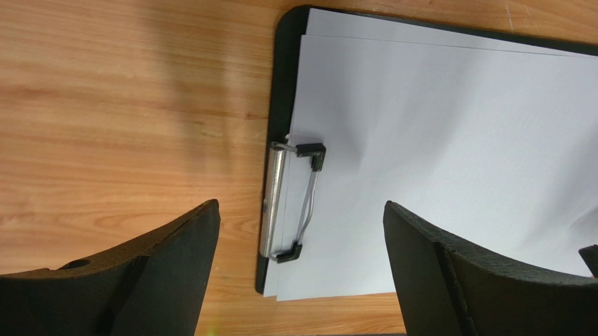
Sighting down the gripper, is the silver clip located at (274, 203) within 2 cm of that line?
no
How far ahead of the fingertips is the folder located at (284, 84), measured along the gripper's pointing direction, in cm?
3.7
How much lateral travel brings the tool tip in line with the folder located at (284, 84), in cm? Use signs: + is right.
-0.8
The files located at (449, 154) on the left side of the tool?
no
